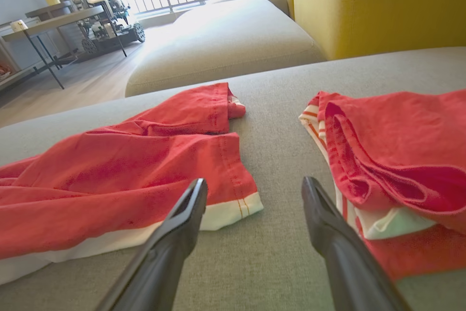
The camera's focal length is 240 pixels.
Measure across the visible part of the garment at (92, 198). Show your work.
Real size: about 10.5 cm
Endpoints: (76, 135), (106, 251)
Size in the image = sqrt((106 - 76)^2 + (251 - 135)^2) = 120 px
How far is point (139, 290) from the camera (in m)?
0.058
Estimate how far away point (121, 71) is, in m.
1.980
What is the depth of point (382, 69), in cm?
33.9
